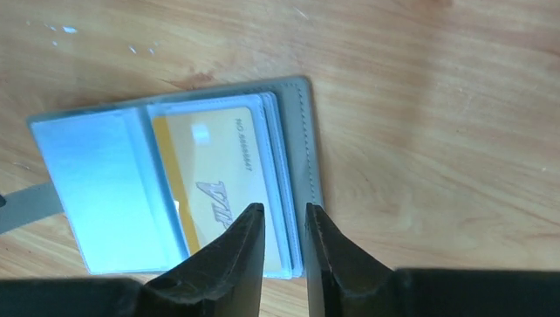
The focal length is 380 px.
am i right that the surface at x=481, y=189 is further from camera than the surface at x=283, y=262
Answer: No
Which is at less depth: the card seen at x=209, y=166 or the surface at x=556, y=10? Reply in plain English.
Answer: The surface at x=556, y=10 is closer.
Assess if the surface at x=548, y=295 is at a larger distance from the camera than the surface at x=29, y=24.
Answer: No
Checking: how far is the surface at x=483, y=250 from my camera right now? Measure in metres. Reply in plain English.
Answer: The surface at x=483, y=250 sits about 0.165 metres away.
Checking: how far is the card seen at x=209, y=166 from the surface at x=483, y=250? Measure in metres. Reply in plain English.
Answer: Best guess: 0.131 metres.
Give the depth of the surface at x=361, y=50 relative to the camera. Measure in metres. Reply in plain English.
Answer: It's roughly 0.153 metres from the lens.
